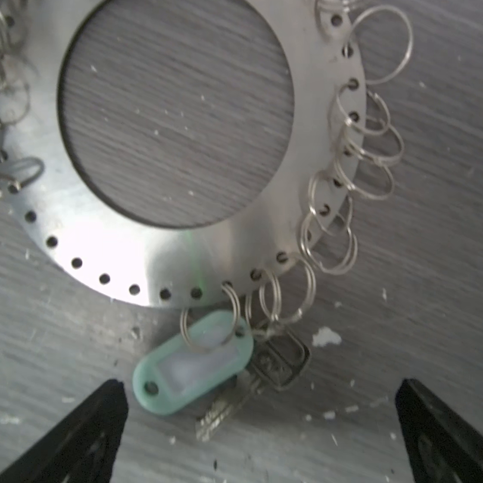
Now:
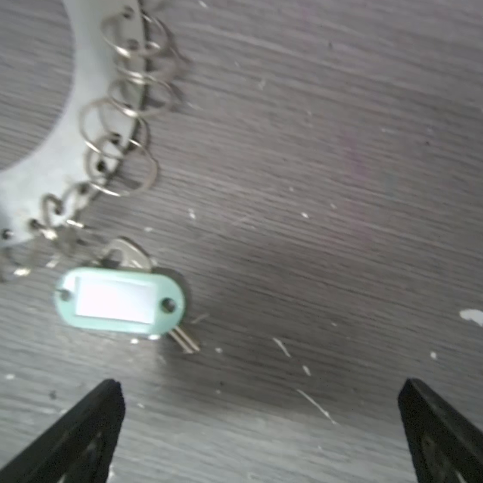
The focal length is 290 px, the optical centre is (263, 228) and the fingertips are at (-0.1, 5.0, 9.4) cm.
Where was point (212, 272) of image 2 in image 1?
[397, 356]
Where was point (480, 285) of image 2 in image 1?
out of view
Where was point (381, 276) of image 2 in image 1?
out of view
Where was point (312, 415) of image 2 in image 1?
out of view
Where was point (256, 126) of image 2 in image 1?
[460, 213]
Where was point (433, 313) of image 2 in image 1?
out of view
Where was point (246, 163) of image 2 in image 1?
[445, 249]
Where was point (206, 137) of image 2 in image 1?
[408, 217]
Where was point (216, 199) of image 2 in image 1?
[411, 282]
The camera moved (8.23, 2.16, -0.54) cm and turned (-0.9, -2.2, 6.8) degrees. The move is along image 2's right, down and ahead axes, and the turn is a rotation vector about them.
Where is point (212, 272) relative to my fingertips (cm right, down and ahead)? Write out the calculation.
Match in image 1: (397, 356)
Lens distortion: small
Corrected for the turn = (397, 356) rotated by (0.9, 2.2, -6.8) degrees = (424, 335)
Parallax in x = 424 - 212 = 212 px
Pixels from centre = 424 - 263 = 161 px
Depth = (focal length × move right - pixels from centre × move ahead) / parallax = (290 × 8.23 - 161 × (-0.54)) / 212 = (2386.7 - (-86.94)) / 212 = 2473.64 / 212 = 11.7 cm
Right of the camera = (x - centre x) × depth / focal length = (212 - 263) × 11.7 / 290 = -2.1 cm
Down from the camera = (y - centre y) × depth / focal length = (272 - 228) × 11.7 / 290 = 1.8 cm
From the fingertips = (right, down, depth) - fingertips = (-2.1, 1.8, 11.7) - (-0.1, 5.0, 9.4) = (-2.0, -3.2, 2.3) cm
Would the fingertips close on that exact spot? no
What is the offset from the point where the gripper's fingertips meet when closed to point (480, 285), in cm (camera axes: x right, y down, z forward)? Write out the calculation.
Match in image 1: out of view, so can't triangulate
Depth by eye ≈ 11.7 cm
Right of the camera = (x - centre x) × depth / focal length = (480 - 263) × 11.7 / 290 = 8.8 cm
Down from the camera = (y - centre y) × depth / focal length = (285 - 228) × 11.7 / 290 = 2.3 cm
From the fingertips = (right, down, depth) - fingertips = (8.8, 2.3, 11.7) - (-0.1, 5.0, 9.4) = (8.9, -2.7, 2.3) cm
Would the fingertips close on that exact spot? no
